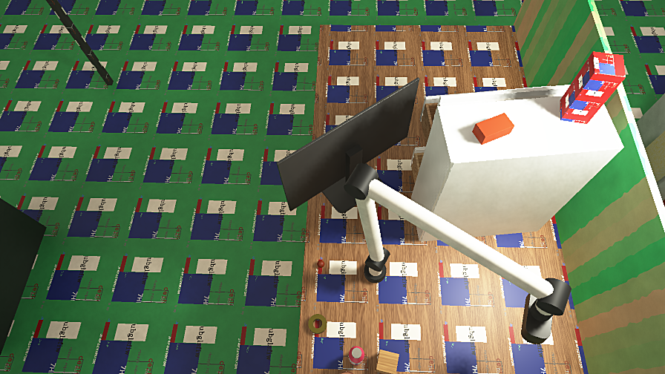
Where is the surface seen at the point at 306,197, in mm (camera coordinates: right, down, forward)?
(-92, 39, 1588)

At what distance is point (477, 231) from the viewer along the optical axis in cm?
158.9

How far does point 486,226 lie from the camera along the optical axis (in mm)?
1556

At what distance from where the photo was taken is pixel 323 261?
1591 mm

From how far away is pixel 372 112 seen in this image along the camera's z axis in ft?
4.621

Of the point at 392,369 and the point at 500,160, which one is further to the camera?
the point at 392,369

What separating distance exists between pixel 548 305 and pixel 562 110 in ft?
1.696

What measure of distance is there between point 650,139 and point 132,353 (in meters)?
2.706

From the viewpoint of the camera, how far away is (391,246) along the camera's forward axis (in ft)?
5.355

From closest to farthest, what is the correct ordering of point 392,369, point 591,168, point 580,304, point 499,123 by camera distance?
1. point 499,123
2. point 591,168
3. point 392,369
4. point 580,304

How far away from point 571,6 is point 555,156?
29.96 inches

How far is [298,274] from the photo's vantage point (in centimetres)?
224.6

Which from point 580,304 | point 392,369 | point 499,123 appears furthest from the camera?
point 580,304

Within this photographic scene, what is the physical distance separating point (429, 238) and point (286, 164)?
628 mm

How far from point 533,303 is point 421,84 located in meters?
1.154

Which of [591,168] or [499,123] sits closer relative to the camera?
[499,123]

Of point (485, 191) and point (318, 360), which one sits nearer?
point (485, 191)

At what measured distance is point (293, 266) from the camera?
2268mm

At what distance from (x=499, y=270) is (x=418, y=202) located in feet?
1.933

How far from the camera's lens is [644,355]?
114.9cm

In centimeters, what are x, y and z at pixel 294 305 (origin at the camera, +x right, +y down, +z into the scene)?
(-18.8, 58.4, 217.5)

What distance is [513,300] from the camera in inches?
60.17

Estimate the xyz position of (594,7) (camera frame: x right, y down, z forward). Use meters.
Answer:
(0.860, -0.587, 1.446)
